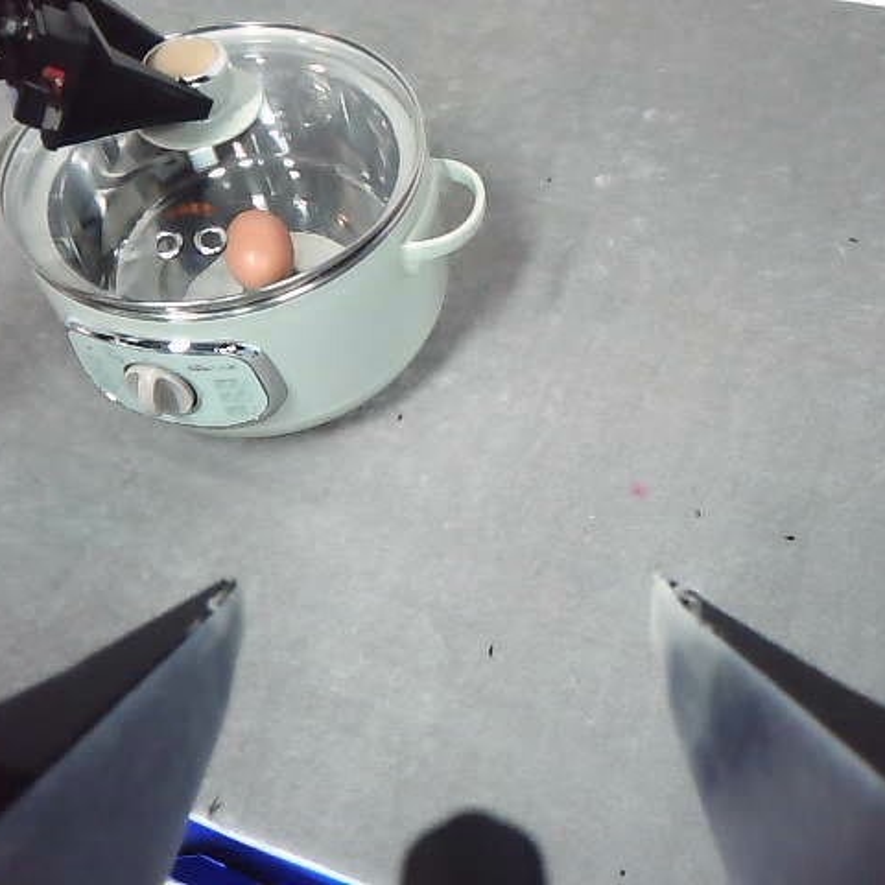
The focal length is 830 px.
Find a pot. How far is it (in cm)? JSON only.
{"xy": [340, 332], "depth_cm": 45.5}
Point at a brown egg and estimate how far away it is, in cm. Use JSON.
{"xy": [260, 246], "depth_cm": 50.6}
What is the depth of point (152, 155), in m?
0.53
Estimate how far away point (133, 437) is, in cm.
53.8
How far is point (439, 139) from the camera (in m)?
0.66
